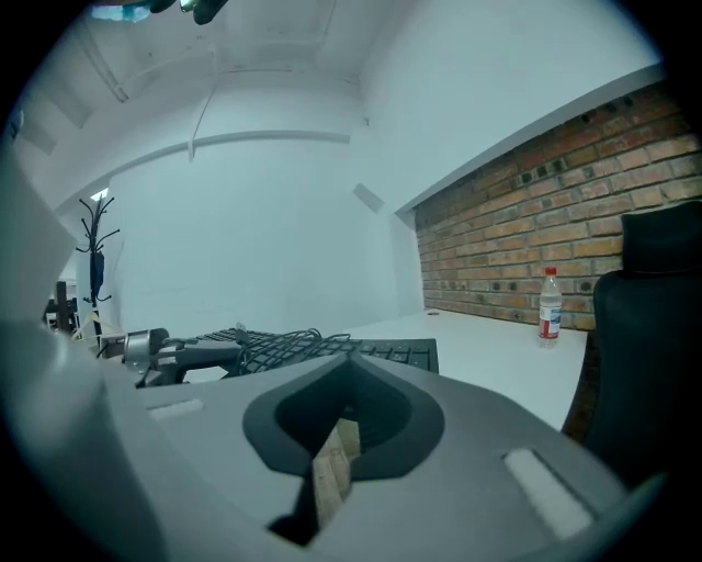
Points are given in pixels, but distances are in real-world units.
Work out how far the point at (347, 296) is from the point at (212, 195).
121.9 centimetres
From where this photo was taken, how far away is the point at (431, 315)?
89.0 centimetres
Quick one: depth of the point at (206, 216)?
89.2 centimetres
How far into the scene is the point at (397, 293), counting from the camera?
109.1 centimetres
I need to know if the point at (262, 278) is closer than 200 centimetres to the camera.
yes
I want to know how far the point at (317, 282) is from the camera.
108.7 centimetres
